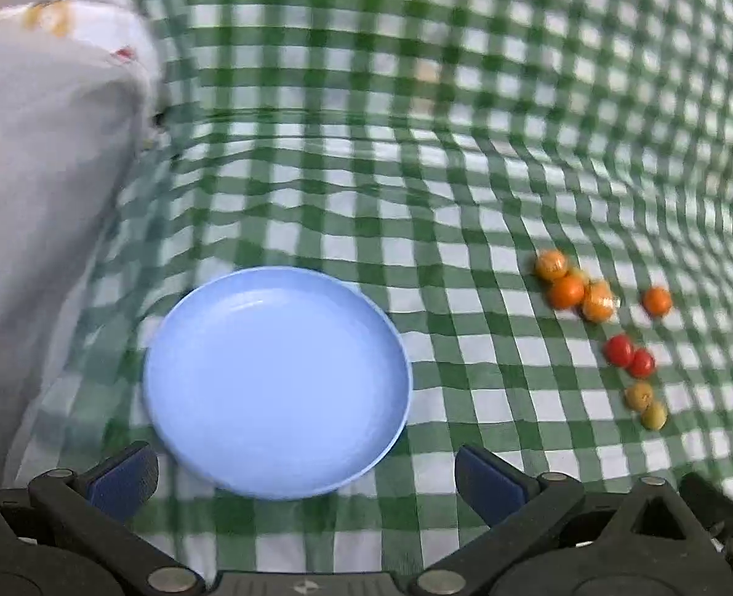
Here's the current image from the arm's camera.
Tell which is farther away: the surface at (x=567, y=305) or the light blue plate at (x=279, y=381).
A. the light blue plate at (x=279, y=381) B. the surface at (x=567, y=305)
B

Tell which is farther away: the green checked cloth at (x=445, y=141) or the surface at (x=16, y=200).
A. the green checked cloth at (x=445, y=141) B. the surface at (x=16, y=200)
A

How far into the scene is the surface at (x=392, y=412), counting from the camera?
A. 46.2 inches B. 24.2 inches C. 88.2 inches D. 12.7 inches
D

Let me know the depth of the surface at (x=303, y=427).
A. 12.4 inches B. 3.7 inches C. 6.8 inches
A

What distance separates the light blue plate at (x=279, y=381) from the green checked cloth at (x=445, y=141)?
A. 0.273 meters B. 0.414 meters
B

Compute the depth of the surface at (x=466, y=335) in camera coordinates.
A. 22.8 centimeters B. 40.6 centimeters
B

